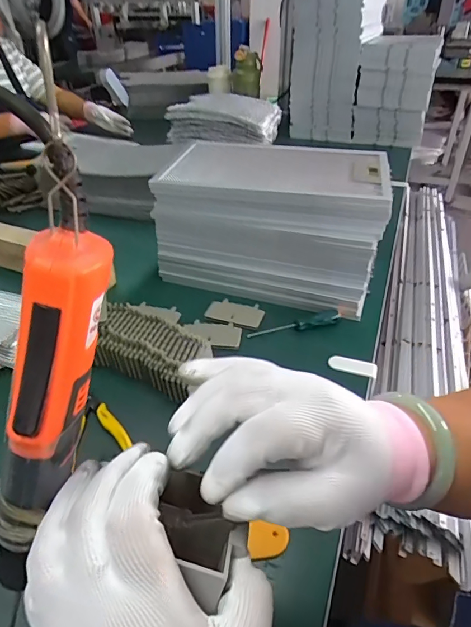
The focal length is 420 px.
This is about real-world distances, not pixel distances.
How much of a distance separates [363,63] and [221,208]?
0.907 meters

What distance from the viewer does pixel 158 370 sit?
507mm

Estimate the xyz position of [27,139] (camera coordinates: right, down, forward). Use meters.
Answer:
(-0.631, -0.529, 1.281)

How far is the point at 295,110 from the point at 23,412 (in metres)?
1.280

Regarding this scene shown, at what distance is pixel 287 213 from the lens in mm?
586

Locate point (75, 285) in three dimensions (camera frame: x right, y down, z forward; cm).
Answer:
(-6.6, -1.2, 17.5)

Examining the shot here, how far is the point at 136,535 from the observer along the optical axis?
178mm

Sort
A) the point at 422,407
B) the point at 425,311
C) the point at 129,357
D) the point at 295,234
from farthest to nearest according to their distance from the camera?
the point at 425,311 → the point at 295,234 → the point at 129,357 → the point at 422,407

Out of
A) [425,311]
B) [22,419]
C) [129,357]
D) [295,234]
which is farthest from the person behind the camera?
[425,311]

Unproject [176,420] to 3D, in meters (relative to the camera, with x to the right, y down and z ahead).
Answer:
(-0.033, 0.060, 0.237)

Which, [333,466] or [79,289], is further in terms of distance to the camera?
[333,466]

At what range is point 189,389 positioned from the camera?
492mm

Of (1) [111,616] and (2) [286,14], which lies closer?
(1) [111,616]

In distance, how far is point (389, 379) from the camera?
78.5cm

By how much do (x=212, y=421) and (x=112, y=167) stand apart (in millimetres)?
1187

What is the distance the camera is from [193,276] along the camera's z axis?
0.706 m

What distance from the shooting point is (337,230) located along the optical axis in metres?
0.577

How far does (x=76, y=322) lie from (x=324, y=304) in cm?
50.0

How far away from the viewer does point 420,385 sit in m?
0.761

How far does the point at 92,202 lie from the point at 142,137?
62.4cm

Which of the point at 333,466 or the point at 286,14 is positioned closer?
the point at 333,466

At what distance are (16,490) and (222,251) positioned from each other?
1.614 feet

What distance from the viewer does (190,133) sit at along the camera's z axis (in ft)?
4.528
